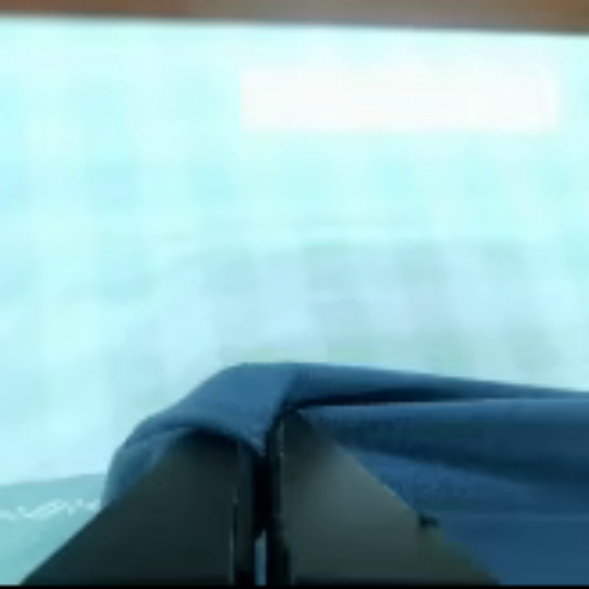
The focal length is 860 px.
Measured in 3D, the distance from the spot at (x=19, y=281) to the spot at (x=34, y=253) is 2.3cm.
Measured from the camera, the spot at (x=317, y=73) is 71.1cm away.
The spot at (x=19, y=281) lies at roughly 56.7cm from the camera.
